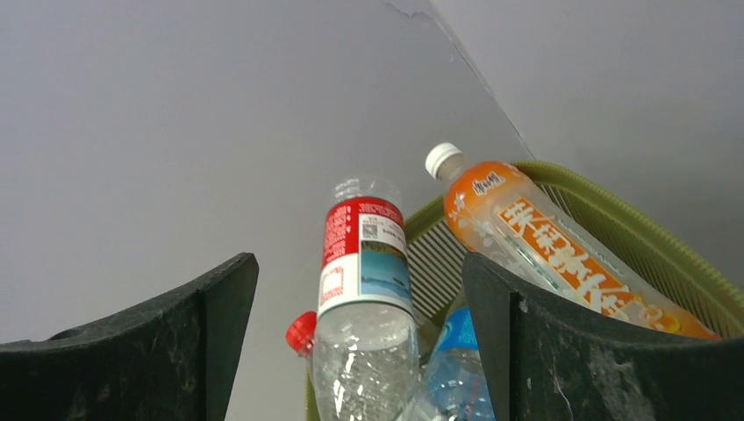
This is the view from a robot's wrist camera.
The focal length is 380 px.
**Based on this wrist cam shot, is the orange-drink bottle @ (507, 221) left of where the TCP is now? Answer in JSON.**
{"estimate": false}

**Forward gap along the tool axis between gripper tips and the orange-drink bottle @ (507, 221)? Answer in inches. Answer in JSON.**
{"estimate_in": 2.4}

